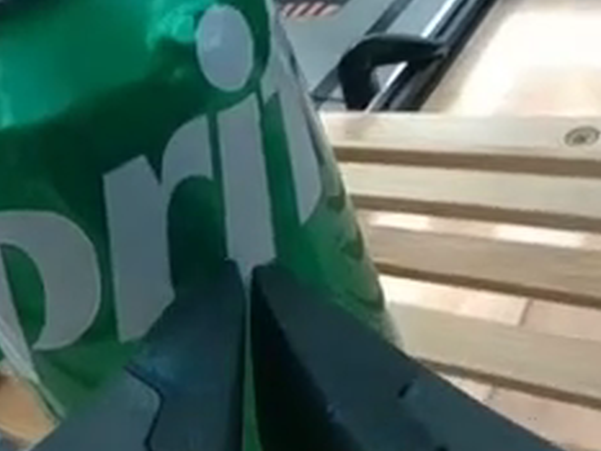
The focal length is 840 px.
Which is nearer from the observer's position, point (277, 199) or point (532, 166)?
point (277, 199)

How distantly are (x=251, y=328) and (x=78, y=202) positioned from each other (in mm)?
27

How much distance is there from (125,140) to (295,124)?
2.9 cm

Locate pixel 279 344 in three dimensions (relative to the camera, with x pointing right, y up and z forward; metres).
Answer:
(-0.002, -0.012, 0.086)

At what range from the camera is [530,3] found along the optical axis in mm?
672

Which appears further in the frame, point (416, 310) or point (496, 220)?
point (496, 220)

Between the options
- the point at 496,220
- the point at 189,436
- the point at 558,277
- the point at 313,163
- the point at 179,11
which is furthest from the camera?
the point at 496,220

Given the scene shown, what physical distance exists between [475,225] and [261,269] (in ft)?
0.461

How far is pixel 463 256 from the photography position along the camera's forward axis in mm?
218

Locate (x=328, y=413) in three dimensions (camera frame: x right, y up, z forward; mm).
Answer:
(2, -15, 72)

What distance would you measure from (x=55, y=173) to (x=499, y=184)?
0.162 m

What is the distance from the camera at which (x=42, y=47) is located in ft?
0.309

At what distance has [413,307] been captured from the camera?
0.684ft

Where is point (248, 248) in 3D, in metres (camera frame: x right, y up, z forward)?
(-0.007, -0.003, 0.116)

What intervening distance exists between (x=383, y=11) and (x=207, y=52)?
107.16 inches

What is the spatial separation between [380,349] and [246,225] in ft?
0.123

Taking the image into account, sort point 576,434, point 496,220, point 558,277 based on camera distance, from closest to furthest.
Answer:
1. point 576,434
2. point 558,277
3. point 496,220

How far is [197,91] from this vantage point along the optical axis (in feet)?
0.337

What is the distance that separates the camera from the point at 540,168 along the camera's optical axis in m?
0.243

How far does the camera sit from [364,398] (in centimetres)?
7.2

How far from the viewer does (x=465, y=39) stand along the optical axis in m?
0.657

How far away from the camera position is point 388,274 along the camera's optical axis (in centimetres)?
22.6
